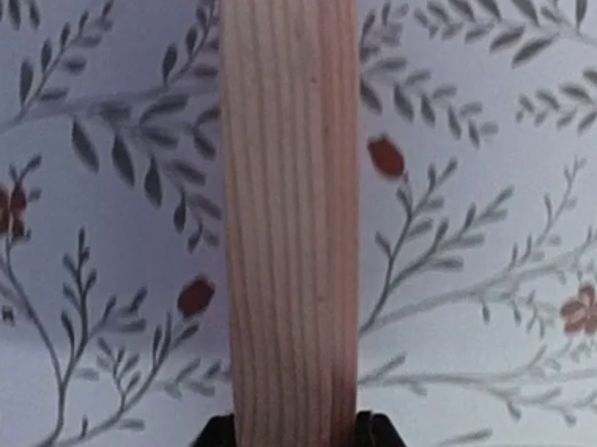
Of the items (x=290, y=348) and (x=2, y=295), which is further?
(x=2, y=295)

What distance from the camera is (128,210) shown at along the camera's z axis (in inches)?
4.33

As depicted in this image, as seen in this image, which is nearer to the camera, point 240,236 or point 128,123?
point 240,236

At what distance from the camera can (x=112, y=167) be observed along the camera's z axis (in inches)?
4.25

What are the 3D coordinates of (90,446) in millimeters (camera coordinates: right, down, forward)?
(-53, 58, 124)

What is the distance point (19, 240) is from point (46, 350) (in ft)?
0.091

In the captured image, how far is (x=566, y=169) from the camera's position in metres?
0.110

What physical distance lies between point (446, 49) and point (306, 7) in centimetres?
4.7

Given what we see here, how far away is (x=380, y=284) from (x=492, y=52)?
55mm

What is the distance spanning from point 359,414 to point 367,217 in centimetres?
4.0

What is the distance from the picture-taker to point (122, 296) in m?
0.114

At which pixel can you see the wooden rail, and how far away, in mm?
[287,109], 69 mm

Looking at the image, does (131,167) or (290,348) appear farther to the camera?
(131,167)

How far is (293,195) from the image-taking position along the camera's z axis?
0.231ft

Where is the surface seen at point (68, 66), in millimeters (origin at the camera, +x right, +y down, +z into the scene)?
(-49, -32, 103)

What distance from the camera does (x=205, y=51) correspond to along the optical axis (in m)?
0.103

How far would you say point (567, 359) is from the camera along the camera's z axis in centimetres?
12.1

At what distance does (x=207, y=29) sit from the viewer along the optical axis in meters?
0.102
